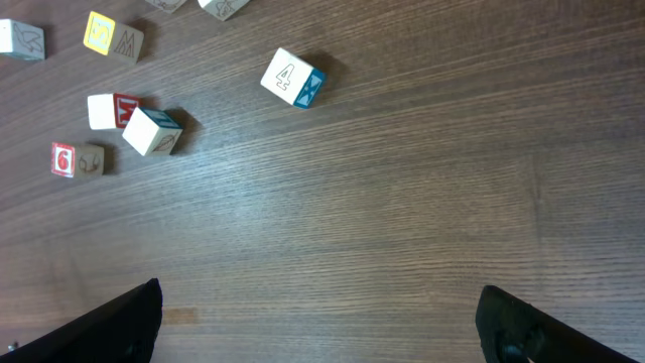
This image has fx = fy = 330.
If the cube at [21, 35] were pushed toward the right edge of the photo, would it get horizontally farther from the block at [292, 80]? -> no
Using column numbers that increase to the right, is the column of the cube at [21, 35] the bigger number compared with the block at [292, 80]? -> no
